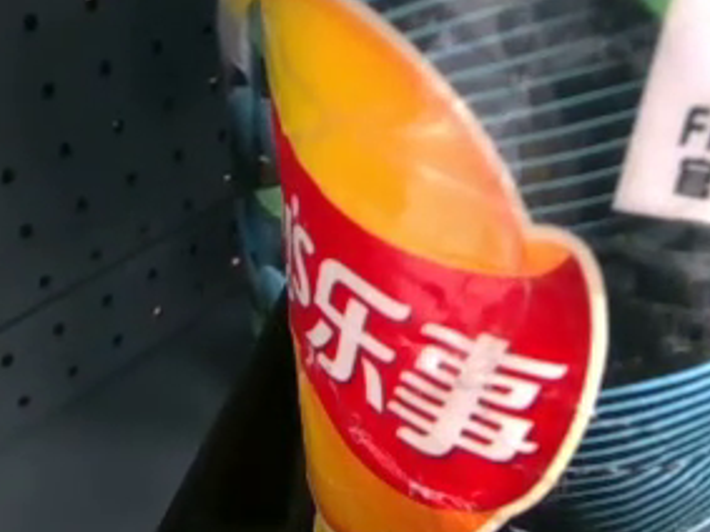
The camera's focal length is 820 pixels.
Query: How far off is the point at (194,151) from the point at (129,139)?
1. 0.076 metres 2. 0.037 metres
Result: 2
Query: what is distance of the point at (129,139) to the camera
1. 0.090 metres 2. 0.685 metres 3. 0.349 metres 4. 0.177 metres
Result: 3
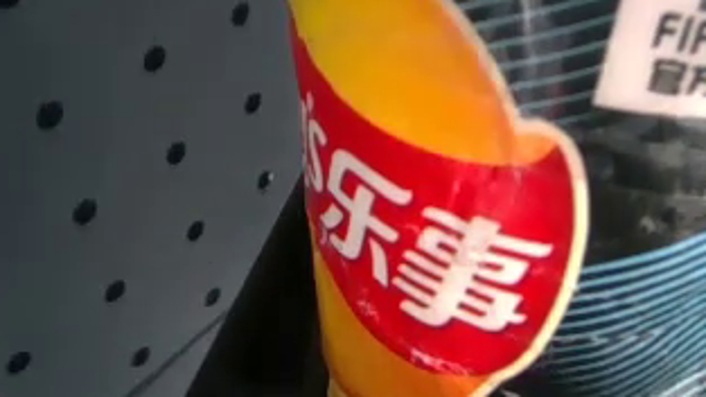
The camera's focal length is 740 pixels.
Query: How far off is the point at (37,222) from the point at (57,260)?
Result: 0.012 metres
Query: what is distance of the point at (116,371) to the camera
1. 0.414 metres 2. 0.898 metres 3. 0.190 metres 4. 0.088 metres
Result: 3
